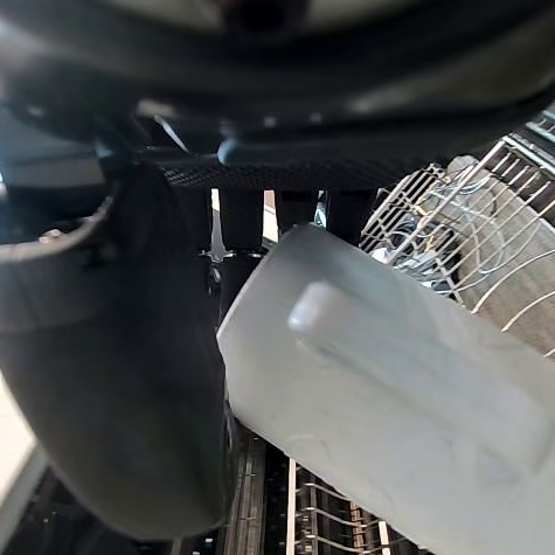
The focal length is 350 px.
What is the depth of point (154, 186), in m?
0.05
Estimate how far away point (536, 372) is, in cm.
8.0
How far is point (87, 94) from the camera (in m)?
0.05
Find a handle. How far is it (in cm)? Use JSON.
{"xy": [404, 373], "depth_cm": 8.0}
